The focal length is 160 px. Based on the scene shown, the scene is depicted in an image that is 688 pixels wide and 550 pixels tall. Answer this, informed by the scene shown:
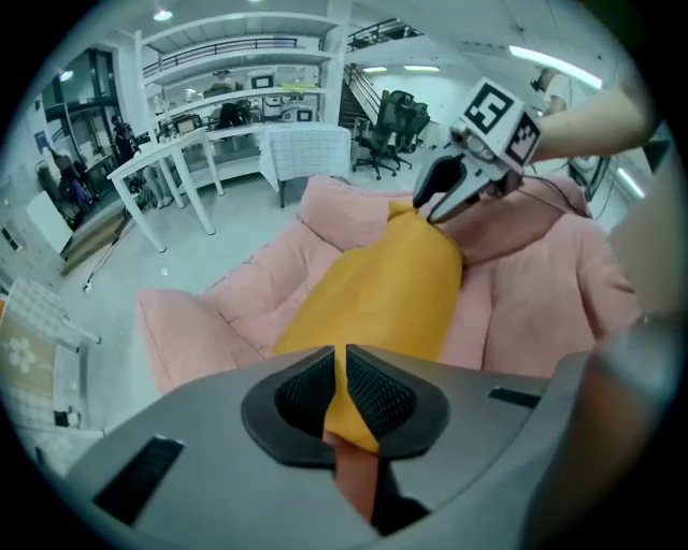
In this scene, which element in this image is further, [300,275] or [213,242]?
[213,242]

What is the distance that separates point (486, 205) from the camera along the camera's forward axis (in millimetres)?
218

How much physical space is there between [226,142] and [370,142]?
7.622 feet

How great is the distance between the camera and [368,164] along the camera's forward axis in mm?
2161

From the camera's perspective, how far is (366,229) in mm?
401

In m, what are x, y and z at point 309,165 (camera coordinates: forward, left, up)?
(1.135, 0.248, 0.818)

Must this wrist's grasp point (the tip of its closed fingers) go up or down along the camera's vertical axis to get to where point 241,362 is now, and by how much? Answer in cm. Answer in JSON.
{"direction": "down", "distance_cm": 8.6}

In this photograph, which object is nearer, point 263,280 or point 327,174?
point 263,280

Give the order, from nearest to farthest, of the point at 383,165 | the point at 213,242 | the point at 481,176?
the point at 481,176 < the point at 213,242 < the point at 383,165

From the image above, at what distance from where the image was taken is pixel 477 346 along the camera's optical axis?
16.5 centimetres

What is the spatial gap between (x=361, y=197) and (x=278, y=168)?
99.0 cm

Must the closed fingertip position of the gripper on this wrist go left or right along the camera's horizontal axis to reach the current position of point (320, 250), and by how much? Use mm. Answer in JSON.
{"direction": "left", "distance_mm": 69}

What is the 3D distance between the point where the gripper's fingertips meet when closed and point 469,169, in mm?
244

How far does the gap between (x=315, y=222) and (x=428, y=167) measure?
350 mm

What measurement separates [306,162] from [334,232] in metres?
1.002

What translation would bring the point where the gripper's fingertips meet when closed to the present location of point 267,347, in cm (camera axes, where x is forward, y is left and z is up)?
(20.8, 17.0, -11.9)

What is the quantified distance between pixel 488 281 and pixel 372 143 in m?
2.148

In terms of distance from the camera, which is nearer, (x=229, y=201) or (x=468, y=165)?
(x=468, y=165)

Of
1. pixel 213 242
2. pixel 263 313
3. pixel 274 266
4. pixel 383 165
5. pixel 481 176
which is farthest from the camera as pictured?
pixel 383 165

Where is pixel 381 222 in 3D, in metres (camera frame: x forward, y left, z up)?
(0.380, -0.099, 0.114)

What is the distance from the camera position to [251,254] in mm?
1030

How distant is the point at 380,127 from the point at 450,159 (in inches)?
80.39

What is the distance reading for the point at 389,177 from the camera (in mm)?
2082

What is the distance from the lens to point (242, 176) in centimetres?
171.6

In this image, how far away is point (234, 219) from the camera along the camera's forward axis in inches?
48.04

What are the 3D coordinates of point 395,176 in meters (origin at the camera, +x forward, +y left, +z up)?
(2.146, -0.809, 1.384)

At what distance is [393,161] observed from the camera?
98.63 inches
